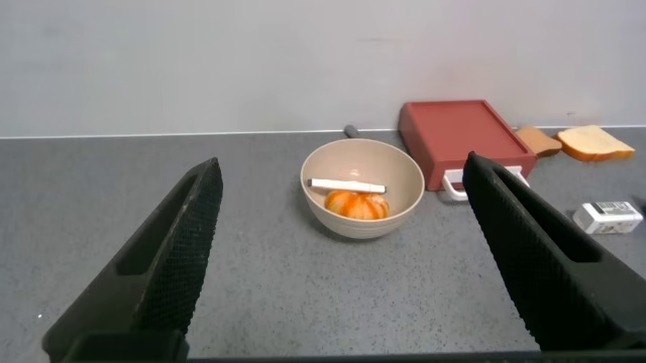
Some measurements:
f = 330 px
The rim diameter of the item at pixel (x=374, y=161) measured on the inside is 188 millimeters.
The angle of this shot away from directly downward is 47°.
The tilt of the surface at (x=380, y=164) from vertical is 19°.
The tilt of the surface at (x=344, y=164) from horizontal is 68°.
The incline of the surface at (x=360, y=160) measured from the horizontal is 69°.
